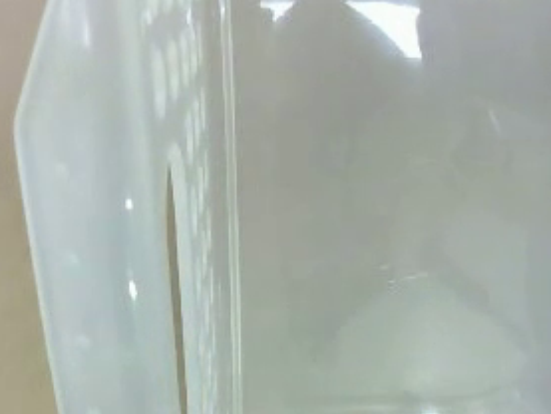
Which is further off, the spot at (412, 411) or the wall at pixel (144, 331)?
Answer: The spot at (412, 411) is the farther one.
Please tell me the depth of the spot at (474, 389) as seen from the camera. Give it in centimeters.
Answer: It's about 19.8 cm away.
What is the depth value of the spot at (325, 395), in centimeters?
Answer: I'd say 19.6 cm.
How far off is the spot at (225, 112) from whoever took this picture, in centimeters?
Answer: I'd estimate 16.7 cm.
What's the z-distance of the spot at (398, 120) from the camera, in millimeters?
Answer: Somewhere near 170 mm.
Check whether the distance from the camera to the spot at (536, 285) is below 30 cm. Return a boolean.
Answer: true
